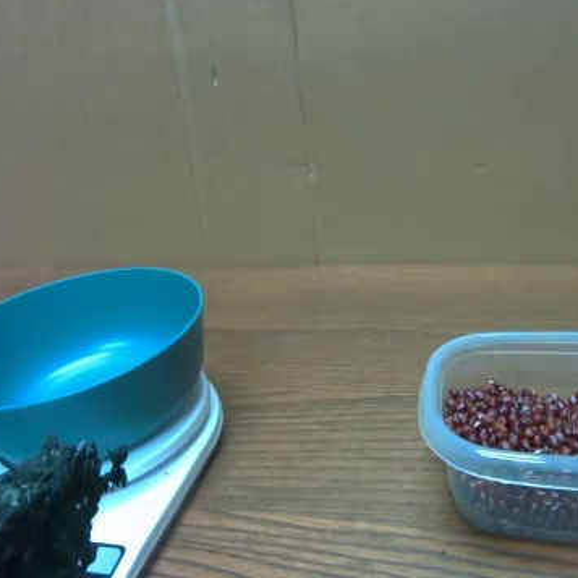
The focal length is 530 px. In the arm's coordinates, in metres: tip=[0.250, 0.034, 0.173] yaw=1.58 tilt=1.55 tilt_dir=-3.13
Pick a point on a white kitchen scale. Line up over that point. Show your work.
White kitchen scale: at (167, 459)
Going straight down, the gripper lands: below the picture
Gap right in the picture ≈ -0.132 m
Gap up in the picture ≈ 0.175 m
Picture right, in the arm's axes = (cos(yaw), sin(yaw)) = (cos(1.58), sin(1.58)) = (-0.009, 1.000)
Picture up, in the arm's axes = (-sin(yaw), cos(yaw)) = (-1.000, -0.009)
Move = gap right × picture right + gap up × picture up = -0.132 × (-0.009, 1.000) + 0.175 × (-1.000, -0.009) = (-0.174, -0.134) m
Goal = tip + move = (0.250, 0.034) + (-0.174, -0.134) = (0.076, -0.100) m
Length of the move = √((-0.174)² + (-0.134)²) = 0.220 m
Lined up to begin with (within 0.02 m)? 0.220 ≥ 0.02, so no
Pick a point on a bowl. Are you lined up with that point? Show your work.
Bowl: at (70, 365)
Going straight down, the gripper lands: below the picture
Gap right in the picture ≈ -0.231 m
Gap up in the picture ≈ 0.256 m
Picture right, in the arm's axes = (cos(yaw), sin(yaw)) = (cos(1.58), sin(1.58)) = (-0.009, 1.000)
Picture up, in the arm's axes = (-sin(yaw), cos(yaw)) = (-1.000, -0.009)
Move = gap right × picture right + gap up × picture up = -0.231 × (-0.009, 1.000) + 0.256 × (-1.000, -0.009) = (-0.254, -0.233) m
Goal = tip + move = (0.250, 0.034) + (-0.254, -0.233) = (-0.004, -0.199) m
Length of the move = √((-0.254)² + (-0.233)²) = 0.345 m
Lined up (within 0.02 m)? 0.345 ≥ 0.02, so no
